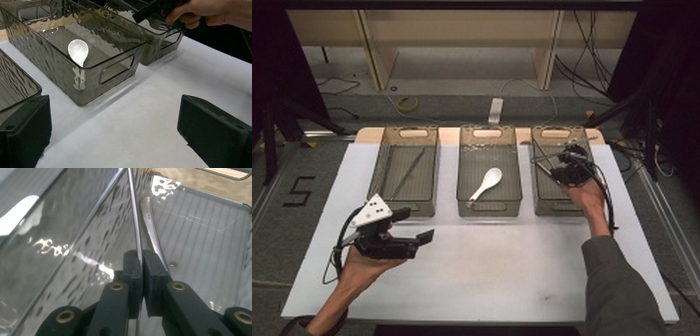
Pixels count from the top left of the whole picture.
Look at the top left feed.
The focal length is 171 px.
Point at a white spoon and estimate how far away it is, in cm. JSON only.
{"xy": [77, 51], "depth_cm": 35.1}
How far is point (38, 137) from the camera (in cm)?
7.8
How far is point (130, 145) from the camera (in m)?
0.234
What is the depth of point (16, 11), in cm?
35.8
